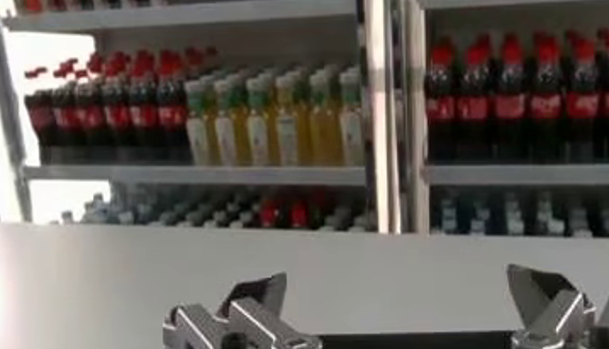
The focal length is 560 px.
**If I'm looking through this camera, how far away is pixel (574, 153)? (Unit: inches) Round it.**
42

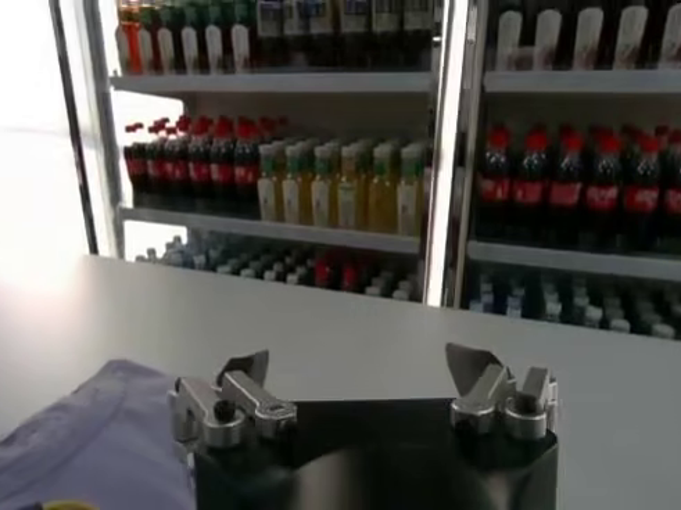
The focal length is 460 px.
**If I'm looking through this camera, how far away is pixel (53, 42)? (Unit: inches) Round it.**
80

